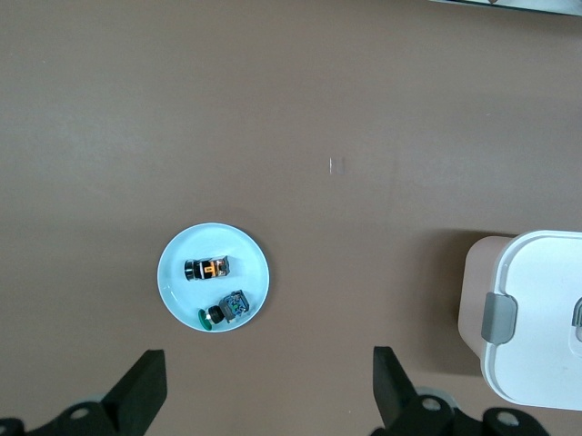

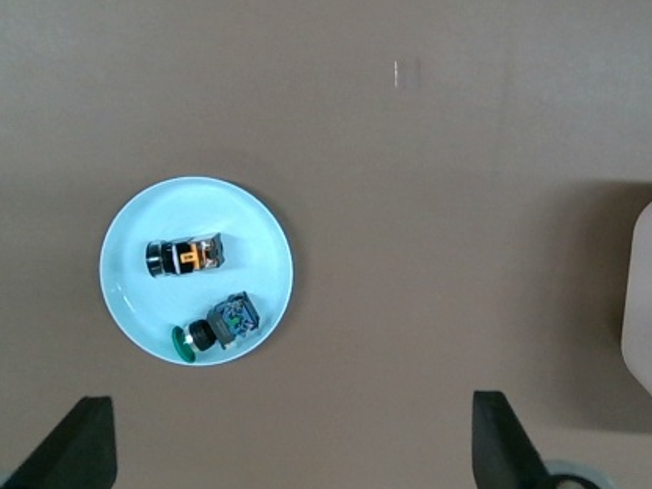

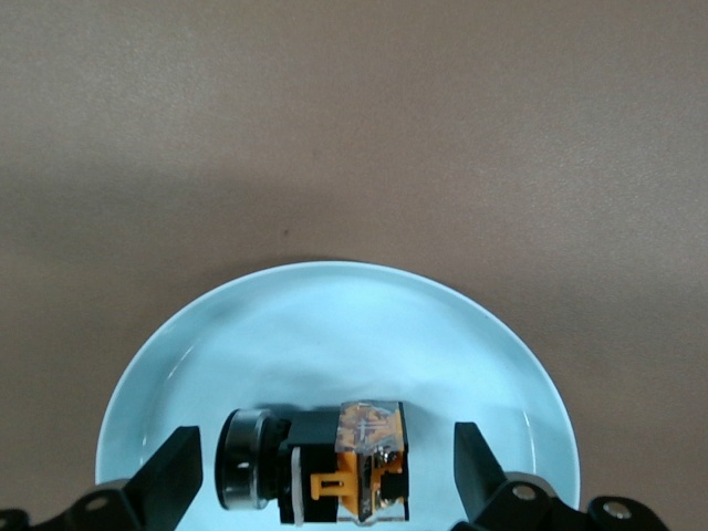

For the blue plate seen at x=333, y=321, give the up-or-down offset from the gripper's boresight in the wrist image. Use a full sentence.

To line the gripper up with the blue plate seen at x=333, y=321 in its own frame, it must move 4.0 cm up.

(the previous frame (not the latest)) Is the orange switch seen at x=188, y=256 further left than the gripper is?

Yes.

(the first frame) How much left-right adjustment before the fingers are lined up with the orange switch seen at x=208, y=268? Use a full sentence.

The TCP must translate sideways to align with the orange switch seen at x=208, y=268, by 12.8 cm to the left.

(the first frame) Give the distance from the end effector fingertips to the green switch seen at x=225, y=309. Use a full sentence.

The Euclidean distance from the gripper fingertips to the green switch seen at x=225, y=309 is 44.4 cm.

